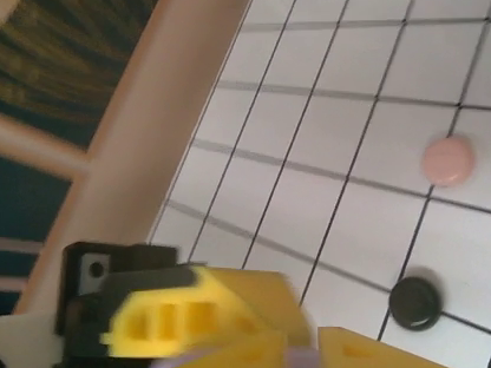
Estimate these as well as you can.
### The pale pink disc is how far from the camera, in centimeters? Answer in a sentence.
From the viewpoint of this photo, the pale pink disc is 44.2 centimetres away.

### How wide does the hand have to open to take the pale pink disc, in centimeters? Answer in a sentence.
The real-world width of the pale pink disc is close to 4.7 centimetres.

